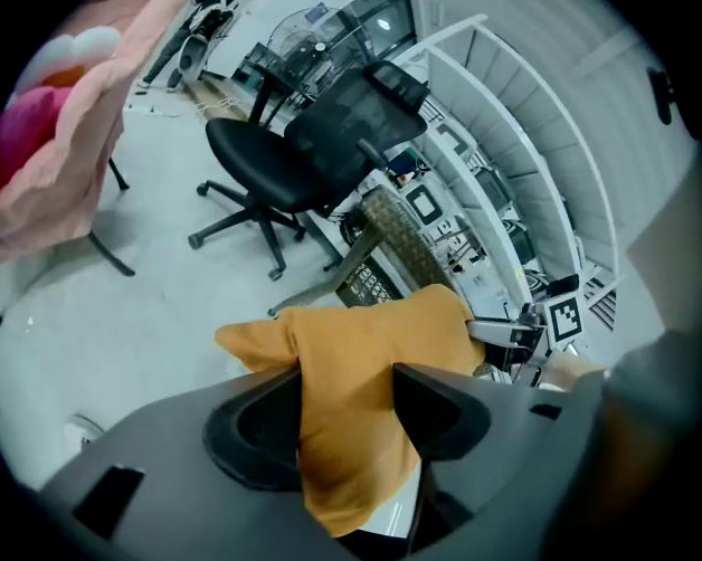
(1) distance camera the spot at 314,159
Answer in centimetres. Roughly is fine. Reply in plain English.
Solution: Looking through the camera, the spot at 314,159 is about 72 centimetres away.
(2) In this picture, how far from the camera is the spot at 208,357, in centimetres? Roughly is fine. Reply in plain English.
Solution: The spot at 208,357 sits 43 centimetres from the camera.
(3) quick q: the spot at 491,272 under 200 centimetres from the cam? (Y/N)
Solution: Y
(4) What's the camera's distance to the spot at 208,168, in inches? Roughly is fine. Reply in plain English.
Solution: The z-distance from the camera to the spot at 208,168 is 30 inches.
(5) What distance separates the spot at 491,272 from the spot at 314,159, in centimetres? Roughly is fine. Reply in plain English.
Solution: The direct distance between the spot at 491,272 and the spot at 314,159 works out to 147 centimetres.
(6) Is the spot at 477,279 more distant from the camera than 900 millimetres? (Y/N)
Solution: Y
